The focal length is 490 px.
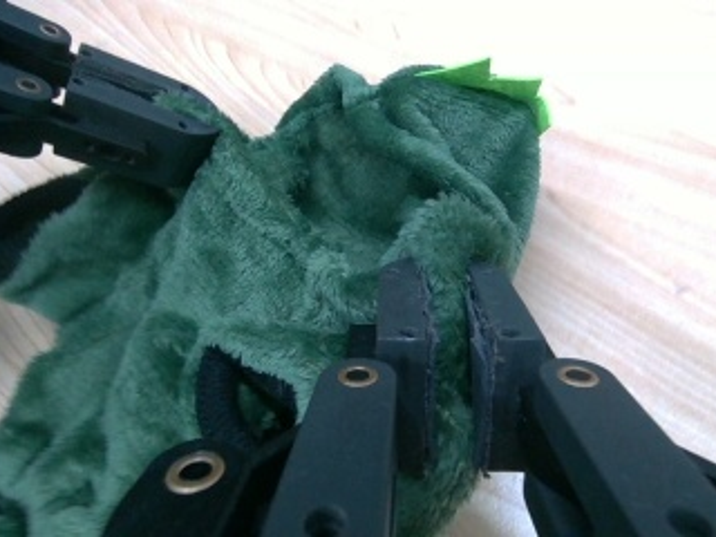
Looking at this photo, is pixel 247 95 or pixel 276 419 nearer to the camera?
pixel 276 419

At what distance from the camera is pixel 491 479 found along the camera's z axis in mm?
135

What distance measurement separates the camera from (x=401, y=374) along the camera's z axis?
0.07 metres

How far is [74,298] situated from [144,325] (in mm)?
44

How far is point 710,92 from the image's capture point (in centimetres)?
19.2

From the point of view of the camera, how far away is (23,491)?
119mm

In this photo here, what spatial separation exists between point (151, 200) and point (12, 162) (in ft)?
0.55

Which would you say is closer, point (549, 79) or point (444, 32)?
point (549, 79)

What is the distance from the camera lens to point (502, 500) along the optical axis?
5.23 inches

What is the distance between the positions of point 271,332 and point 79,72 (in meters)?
0.10

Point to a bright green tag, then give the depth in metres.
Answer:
(493, 79), 0.122 metres

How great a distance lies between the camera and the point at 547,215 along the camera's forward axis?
178 mm

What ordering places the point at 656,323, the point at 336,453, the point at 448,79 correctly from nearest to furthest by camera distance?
the point at 336,453, the point at 448,79, the point at 656,323

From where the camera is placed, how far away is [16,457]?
0.13 m

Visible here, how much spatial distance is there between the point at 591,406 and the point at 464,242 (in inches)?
1.73

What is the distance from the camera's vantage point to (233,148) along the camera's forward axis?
0.453 ft

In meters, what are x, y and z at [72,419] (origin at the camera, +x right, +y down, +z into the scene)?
(-0.075, 0.040, 0.135)

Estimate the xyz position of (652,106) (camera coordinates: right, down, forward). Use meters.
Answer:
(0.124, -0.068, 0.195)
